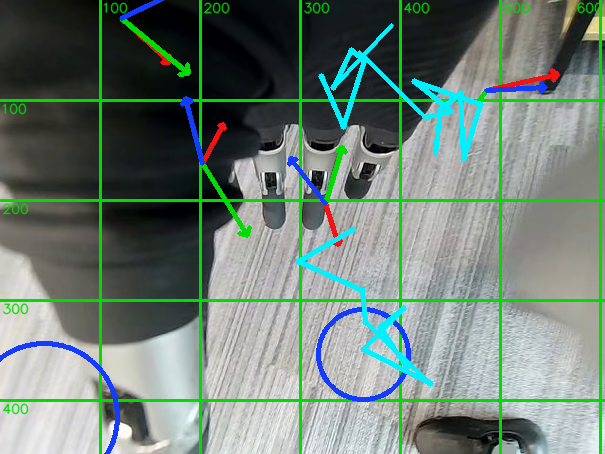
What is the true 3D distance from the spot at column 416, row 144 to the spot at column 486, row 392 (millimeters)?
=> 450 millimetres
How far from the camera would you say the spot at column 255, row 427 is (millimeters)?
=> 569 millimetres
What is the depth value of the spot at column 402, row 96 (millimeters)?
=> 68 millimetres
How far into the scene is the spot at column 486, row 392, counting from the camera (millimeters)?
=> 449 millimetres
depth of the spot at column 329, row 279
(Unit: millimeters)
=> 577 millimetres
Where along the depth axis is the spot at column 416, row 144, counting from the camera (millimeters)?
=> 570 millimetres
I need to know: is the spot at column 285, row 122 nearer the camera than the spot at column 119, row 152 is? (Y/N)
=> N
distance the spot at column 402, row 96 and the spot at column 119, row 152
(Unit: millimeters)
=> 62 millimetres
